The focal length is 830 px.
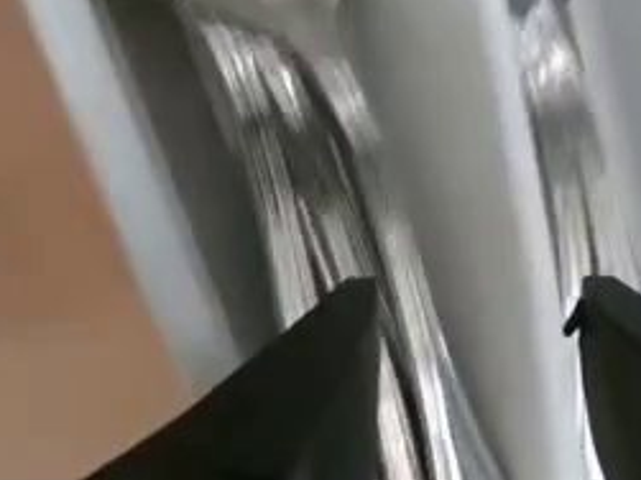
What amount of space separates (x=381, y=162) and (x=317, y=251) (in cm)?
1.8

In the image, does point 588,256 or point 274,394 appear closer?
point 274,394

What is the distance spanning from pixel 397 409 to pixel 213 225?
4.9 centimetres

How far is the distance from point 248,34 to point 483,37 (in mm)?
36

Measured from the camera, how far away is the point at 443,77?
128 millimetres

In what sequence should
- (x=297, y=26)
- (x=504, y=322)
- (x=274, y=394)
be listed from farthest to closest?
(x=504, y=322) > (x=297, y=26) > (x=274, y=394)

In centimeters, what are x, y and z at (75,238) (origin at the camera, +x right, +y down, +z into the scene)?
(-4.0, -0.1, 14.1)

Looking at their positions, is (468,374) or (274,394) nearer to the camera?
(274,394)

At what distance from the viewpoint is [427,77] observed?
129 mm

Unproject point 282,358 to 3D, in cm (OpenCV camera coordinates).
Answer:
(-0.3, 1.1, 7.9)

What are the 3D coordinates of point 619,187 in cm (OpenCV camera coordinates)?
(6.6, -1.2, 17.7)

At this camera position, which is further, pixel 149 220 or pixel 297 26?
pixel 297 26

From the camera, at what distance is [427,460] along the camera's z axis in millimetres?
155

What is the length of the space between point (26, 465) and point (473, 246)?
0.082 m

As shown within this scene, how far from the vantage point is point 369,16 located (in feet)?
0.416

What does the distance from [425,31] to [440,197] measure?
2.9cm

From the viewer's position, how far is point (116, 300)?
14.6 centimetres

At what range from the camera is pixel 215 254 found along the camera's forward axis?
0.133m

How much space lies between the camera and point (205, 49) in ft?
0.403

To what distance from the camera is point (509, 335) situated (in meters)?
0.148

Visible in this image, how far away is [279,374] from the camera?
0.250ft

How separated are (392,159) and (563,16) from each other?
2.17 inches

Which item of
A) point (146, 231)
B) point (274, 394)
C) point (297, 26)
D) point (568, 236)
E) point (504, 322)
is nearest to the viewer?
point (274, 394)
